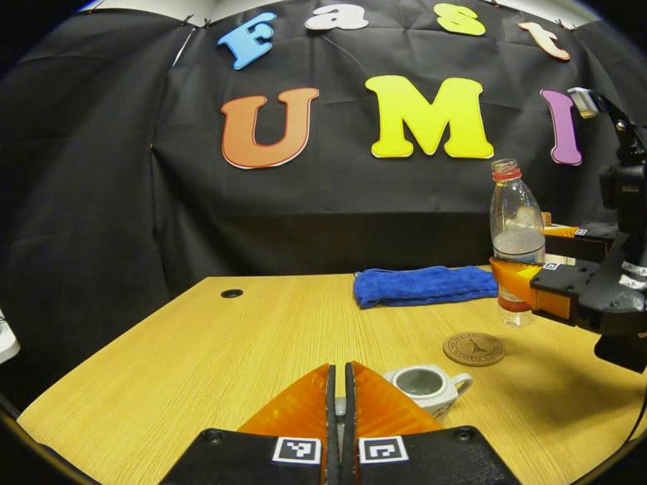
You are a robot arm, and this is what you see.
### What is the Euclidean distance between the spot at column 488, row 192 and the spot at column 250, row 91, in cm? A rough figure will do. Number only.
76

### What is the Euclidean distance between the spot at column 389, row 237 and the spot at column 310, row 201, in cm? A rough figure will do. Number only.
22

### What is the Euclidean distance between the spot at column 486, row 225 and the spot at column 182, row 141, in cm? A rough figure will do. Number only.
91

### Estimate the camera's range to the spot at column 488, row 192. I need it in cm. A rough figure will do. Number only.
57

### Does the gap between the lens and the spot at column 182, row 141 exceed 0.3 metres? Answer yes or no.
Yes.

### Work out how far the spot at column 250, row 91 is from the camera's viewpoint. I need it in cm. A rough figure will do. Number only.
66

